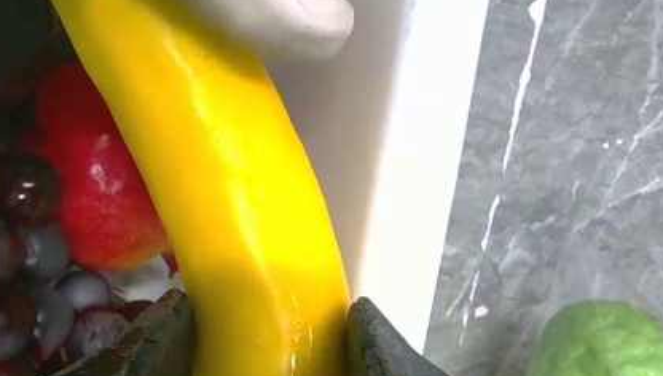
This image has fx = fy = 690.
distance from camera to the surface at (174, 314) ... 12 cm
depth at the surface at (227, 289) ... 13 cm
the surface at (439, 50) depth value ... 17 cm
